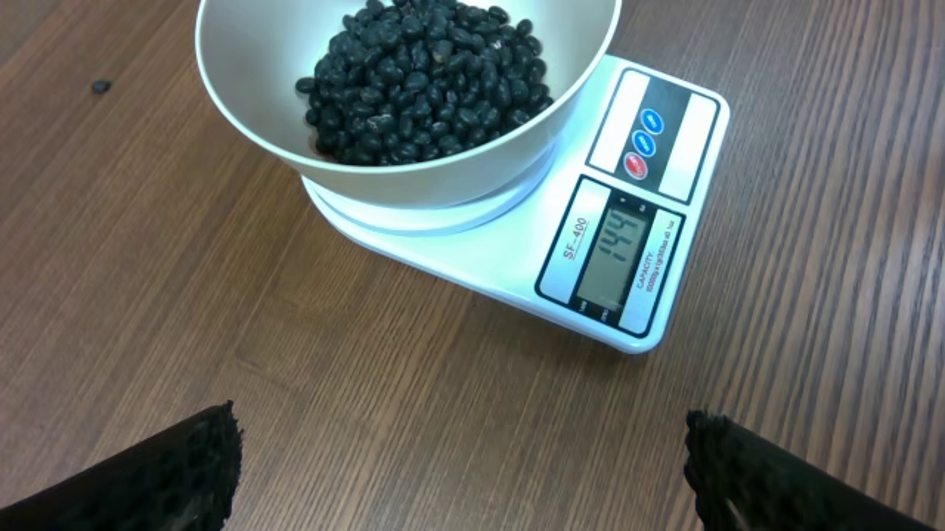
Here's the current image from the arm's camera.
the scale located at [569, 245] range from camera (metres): 0.23
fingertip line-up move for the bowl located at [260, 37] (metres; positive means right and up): (-0.10, 0.07)
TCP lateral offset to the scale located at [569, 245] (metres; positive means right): 0.05
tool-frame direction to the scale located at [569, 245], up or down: down
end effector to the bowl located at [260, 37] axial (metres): 0.17
